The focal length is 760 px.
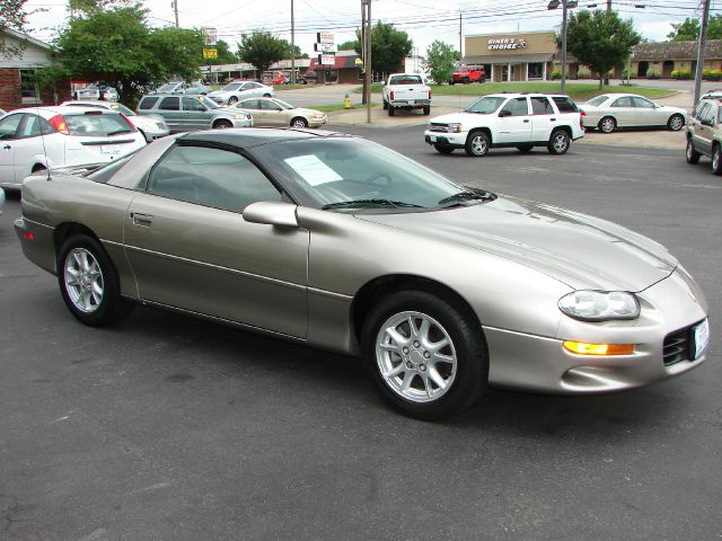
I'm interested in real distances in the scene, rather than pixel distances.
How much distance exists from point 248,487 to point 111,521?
58 cm

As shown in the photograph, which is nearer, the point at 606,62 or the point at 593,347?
the point at 593,347

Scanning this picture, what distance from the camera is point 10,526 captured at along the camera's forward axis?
306cm

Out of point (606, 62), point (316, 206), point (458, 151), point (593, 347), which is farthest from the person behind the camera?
point (606, 62)

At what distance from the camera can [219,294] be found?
185 inches

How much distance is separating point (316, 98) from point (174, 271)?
177ft

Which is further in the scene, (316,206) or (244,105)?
(244,105)

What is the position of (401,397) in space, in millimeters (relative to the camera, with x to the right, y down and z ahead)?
(211, 670, 4027)

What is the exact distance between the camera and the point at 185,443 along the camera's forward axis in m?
3.79

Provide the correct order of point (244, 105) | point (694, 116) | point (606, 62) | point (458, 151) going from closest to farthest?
1. point (694, 116)
2. point (458, 151)
3. point (244, 105)
4. point (606, 62)

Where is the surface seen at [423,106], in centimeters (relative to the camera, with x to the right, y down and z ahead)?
(304, -797, 3706)

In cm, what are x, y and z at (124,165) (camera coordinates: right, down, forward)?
(-171, -76, 552)

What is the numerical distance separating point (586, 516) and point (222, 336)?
3120 millimetres

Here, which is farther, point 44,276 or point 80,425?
point 44,276

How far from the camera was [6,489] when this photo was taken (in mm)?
3344

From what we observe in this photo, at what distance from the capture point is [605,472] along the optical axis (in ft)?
11.4

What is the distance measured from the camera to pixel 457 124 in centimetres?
2103

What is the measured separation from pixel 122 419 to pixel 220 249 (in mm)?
1167

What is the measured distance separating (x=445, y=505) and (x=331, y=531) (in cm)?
50

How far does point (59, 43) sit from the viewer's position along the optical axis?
30469 mm

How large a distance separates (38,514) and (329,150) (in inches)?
110

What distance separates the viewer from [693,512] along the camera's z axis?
3111 millimetres

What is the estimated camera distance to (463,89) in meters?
57.2
